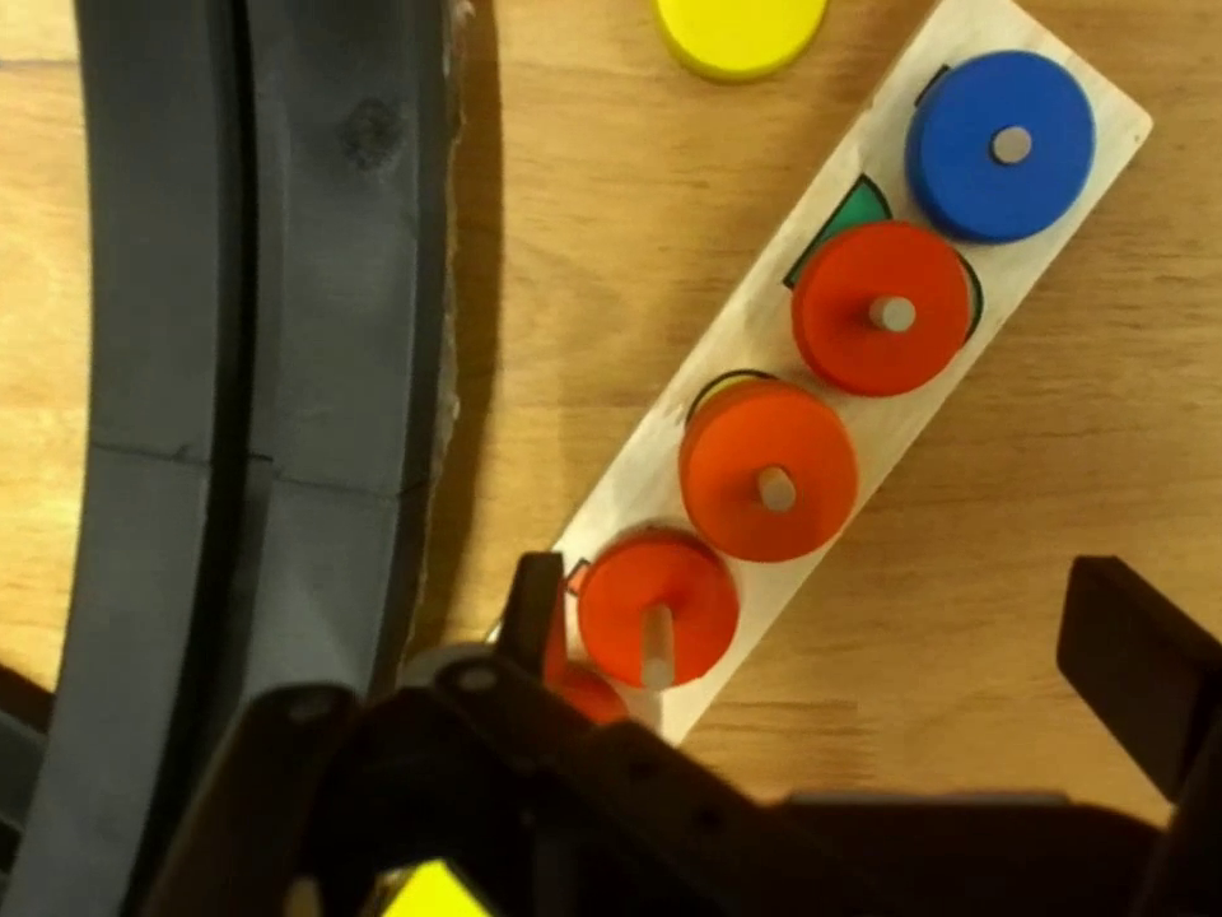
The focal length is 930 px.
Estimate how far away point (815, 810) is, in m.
0.095
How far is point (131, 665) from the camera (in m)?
0.189
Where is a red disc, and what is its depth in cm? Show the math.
Pixel: (885, 263)
Endpoints: (793, 309), (969, 309)
Apparent size = 969 - 793 = 176 px
Actual size ≈ 3.7 cm
Depth = focal length · actual size / apparent size = 930 · 3.7 / 176 = 19.6 cm
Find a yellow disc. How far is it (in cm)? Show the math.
Pixel: (737, 40)
Endpoints: (668, 40), (808, 40)
Apparent size = 808 - 668 = 140 px
Actual size ≈ 3.0 cm
Depth = focal length · actual size / apparent size = 930 · 3.0 / 140 = 19.9 cm
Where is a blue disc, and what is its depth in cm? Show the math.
Pixel: (992, 201)
Endpoints: (1001, 52), (1001, 241)
Apparent size = 241 - 52 = 189 px
Actual size ≈ 3.7 cm
Depth = focal length · actual size / apparent size = 930 · 3.7 / 189 = 18.2 cm
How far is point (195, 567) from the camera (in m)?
0.184
